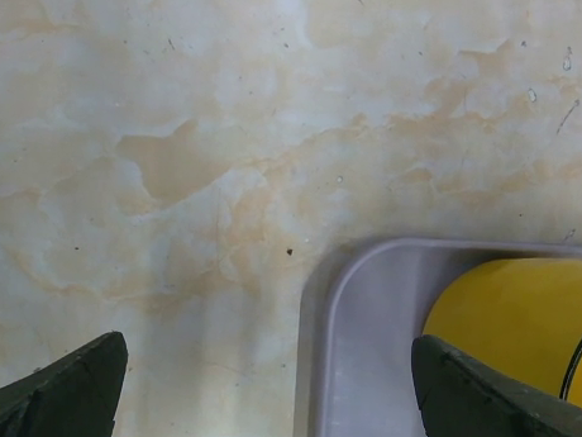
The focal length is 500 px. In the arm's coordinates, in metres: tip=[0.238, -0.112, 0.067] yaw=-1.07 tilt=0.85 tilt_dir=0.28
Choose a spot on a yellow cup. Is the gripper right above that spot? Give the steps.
Yellow cup: at (569, 327)
Spot straight below the gripper: (238, 326)
Error right in the image: about 0.085 m
Error up in the image: about 0.007 m
Image right, in the arm's axes = (cos(yaw), sin(yaw)) = (cos(-1.07), sin(-1.07)) = (0.480, -0.877)
Image up, in the arm's axes = (-sin(yaw), cos(yaw)) = (0.877, 0.480)
Move = error right * image right + error up * image up = 0.085 * (0.480, -0.877) + 0.007 * (0.877, 0.480) = (0.047, -0.071) m
New position = tip + move = (0.238, -0.112) + (0.047, -0.071) = (0.285, -0.183) m
Distance to move = sqrt(0.047^2 + (-0.071)^2) = 0.085 m
Lined up (within 0.02 m)? 0.085 >= 0.02, so no
